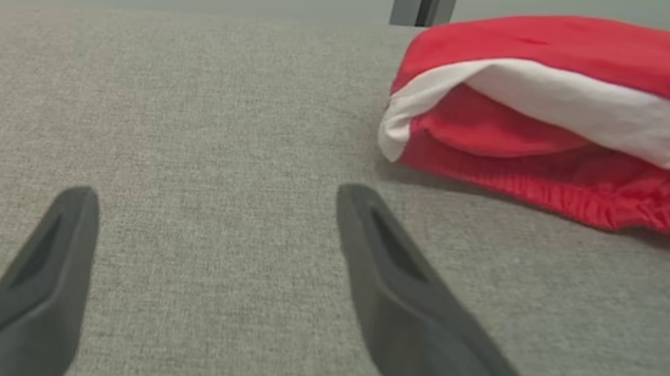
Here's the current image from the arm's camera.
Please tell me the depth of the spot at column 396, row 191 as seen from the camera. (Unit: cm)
24.5 centimetres
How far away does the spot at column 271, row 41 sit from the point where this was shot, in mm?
350 millimetres
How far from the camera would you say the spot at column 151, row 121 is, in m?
0.260 metres
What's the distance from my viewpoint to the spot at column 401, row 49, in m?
0.364 metres
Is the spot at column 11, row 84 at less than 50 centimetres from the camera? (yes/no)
yes
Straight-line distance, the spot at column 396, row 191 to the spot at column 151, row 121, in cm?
11.0 centimetres
